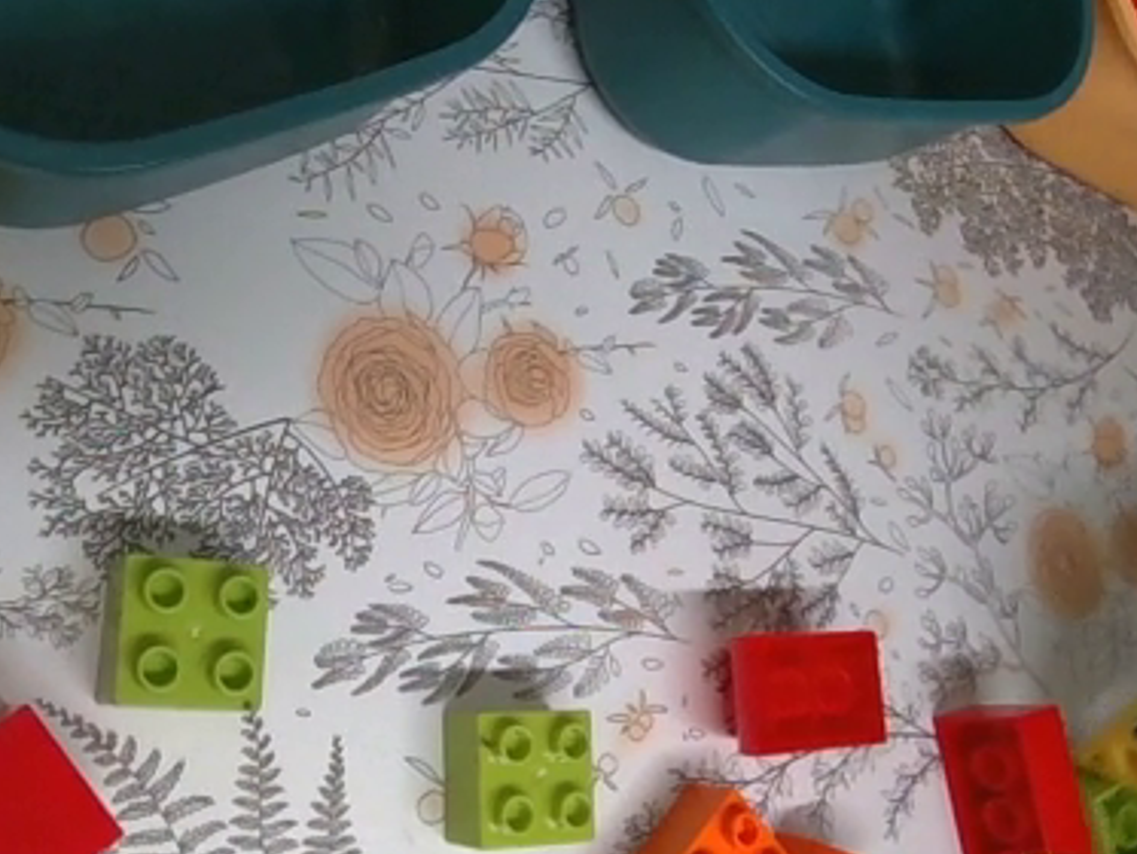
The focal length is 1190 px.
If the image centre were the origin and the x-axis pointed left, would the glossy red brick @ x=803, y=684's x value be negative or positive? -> negative
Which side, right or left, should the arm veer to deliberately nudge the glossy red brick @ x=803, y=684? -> right
